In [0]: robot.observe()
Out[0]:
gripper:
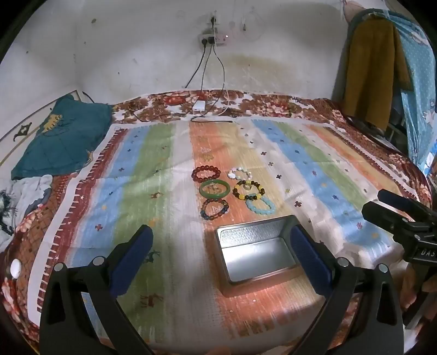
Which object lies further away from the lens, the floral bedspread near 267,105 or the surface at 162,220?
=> The floral bedspread near 267,105
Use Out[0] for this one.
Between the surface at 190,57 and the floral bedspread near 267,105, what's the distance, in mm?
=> 591 millimetres
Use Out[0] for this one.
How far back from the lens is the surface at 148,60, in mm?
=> 791 millimetres
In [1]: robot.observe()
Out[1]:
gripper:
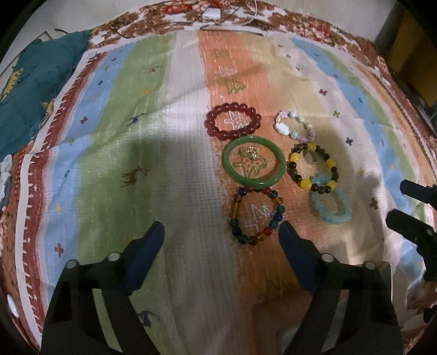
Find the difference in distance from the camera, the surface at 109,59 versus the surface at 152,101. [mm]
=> 73 millimetres
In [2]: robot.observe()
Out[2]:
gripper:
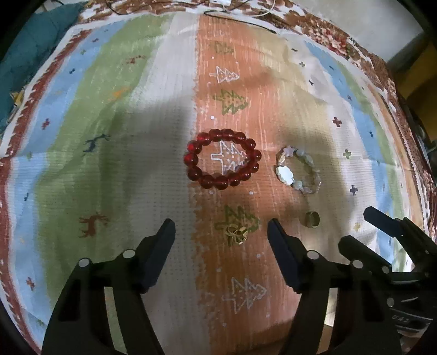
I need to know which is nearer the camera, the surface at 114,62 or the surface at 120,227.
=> The surface at 120,227
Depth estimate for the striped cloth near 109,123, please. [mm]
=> 144 millimetres
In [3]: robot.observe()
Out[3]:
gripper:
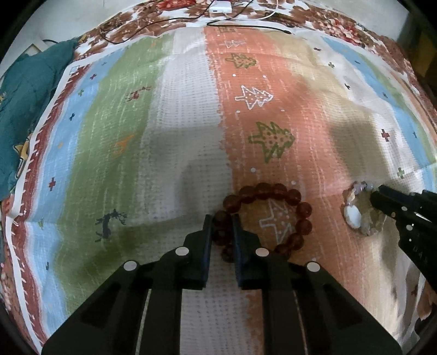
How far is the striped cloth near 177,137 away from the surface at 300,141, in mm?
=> 111 millimetres
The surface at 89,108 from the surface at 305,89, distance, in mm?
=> 300 millimetres
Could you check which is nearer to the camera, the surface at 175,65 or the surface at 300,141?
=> The surface at 300,141
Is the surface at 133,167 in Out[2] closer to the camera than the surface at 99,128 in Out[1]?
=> Yep
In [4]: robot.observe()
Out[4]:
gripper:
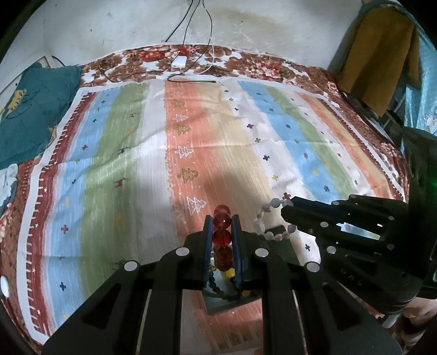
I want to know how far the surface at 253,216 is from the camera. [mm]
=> 305 millimetres
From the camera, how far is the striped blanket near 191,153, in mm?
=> 371 millimetres
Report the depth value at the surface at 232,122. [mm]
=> 453 millimetres
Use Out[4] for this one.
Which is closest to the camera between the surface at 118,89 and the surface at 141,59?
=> The surface at 118,89
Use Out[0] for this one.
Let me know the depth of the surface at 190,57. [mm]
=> 845 millimetres
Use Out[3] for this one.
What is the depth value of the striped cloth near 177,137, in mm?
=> 143 millimetres
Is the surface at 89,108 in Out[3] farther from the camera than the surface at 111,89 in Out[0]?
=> Nope
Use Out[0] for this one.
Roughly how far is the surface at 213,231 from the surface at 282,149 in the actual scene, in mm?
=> 414 millimetres
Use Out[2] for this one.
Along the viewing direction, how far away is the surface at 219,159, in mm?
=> 167 millimetres
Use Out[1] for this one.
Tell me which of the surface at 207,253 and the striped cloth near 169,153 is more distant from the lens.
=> The striped cloth near 169,153
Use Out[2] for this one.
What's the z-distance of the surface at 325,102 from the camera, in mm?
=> 236 millimetres
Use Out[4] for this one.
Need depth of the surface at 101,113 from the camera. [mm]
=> 402 millimetres
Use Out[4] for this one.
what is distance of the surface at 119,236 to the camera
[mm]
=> 232 millimetres
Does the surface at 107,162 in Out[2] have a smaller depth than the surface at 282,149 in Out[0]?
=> Yep
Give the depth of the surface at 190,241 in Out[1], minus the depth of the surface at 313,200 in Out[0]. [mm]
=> -231 millimetres
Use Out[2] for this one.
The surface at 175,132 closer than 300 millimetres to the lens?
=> Yep
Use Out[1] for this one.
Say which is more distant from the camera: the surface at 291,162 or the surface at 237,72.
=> The surface at 237,72
